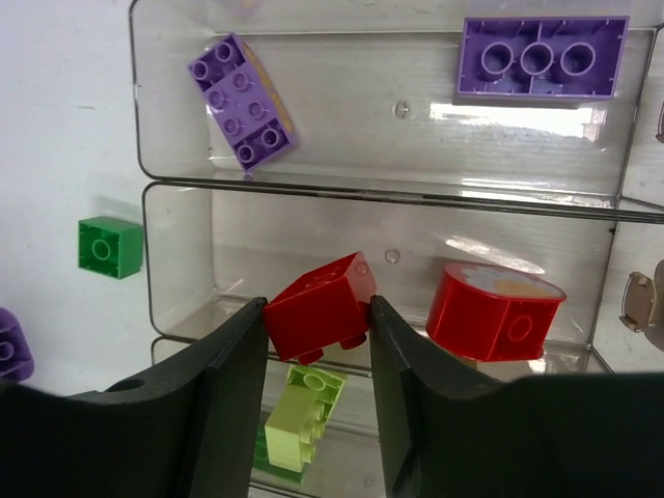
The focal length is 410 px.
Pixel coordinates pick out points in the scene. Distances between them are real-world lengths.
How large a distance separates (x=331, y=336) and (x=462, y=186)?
0.394 ft

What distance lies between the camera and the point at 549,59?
0.566 ft

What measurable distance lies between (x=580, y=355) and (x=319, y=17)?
22.6 centimetres

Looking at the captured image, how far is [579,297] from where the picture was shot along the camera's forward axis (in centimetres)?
21.3

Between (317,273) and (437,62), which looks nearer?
(317,273)

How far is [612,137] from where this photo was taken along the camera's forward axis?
7.60 inches

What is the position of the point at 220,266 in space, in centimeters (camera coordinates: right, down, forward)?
(-7.2, 0.9, 25.9)

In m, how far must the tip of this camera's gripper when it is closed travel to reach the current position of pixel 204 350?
0.060

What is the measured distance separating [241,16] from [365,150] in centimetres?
9.9

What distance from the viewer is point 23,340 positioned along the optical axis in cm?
31.3

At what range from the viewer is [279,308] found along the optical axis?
0.137 meters

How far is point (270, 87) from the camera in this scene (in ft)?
0.704

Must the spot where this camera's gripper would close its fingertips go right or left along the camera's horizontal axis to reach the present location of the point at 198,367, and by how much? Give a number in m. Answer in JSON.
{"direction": "left", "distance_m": 0.022}

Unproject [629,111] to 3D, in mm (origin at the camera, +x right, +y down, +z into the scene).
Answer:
(138, -66, 189)

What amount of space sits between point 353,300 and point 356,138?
0.377 feet

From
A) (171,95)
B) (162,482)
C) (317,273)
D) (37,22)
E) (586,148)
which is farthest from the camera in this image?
(37,22)

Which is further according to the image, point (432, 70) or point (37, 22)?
point (37, 22)

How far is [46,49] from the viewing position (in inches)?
9.91

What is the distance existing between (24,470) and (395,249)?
20.5 centimetres

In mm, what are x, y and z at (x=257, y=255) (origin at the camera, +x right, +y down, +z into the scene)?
(-47, 2, 251)

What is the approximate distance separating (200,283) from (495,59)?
202 mm

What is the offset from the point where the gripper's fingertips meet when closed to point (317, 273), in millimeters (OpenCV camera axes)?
(-2, -10, 26)

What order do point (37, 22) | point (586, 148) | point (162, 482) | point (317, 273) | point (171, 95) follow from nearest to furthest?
point (162, 482) < point (317, 273) < point (586, 148) < point (171, 95) < point (37, 22)

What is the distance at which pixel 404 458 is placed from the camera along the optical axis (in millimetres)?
72

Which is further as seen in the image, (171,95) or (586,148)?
(171,95)

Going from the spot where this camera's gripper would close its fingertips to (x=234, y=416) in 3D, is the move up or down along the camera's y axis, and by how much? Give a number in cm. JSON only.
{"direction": "down", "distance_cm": 1.8}

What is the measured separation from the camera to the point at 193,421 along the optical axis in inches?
2.66
